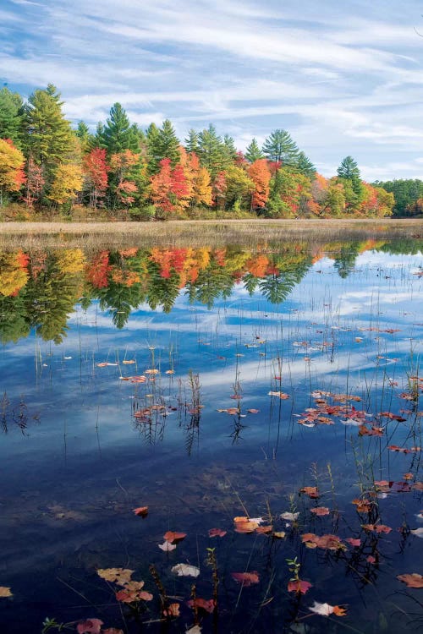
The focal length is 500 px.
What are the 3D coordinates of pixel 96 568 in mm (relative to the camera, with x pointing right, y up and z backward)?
(-927, -2036, -4055)

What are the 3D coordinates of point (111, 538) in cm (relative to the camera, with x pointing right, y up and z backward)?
(-88, -195, -441)

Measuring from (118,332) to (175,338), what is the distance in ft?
5.08

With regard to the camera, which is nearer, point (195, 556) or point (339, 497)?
point (195, 556)

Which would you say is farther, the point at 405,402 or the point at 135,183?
the point at 135,183

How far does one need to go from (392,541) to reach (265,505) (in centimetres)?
120

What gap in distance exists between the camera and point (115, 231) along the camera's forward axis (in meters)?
42.7

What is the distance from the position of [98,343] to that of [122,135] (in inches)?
2508

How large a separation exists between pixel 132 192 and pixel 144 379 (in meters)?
63.5

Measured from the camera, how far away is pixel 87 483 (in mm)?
5340

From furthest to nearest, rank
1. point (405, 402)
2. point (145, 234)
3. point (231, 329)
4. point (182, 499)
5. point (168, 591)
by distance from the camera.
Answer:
point (145, 234) → point (231, 329) → point (405, 402) → point (182, 499) → point (168, 591)

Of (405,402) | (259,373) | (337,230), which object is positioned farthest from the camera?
(337,230)

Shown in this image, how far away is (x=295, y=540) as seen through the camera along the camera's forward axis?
4.42m

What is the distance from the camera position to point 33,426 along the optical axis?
6.82 meters

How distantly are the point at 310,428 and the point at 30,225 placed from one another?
4070 centimetres

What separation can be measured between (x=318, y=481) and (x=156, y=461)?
1.87 meters

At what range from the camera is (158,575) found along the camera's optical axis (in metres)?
3.96

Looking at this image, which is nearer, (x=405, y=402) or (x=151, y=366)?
(x=405, y=402)

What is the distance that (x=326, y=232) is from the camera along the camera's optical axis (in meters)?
52.5

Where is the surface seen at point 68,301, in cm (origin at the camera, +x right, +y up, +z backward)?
(-454, 50, -1586)

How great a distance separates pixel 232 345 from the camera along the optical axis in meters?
11.2

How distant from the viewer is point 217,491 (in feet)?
17.1

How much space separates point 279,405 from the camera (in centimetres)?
774
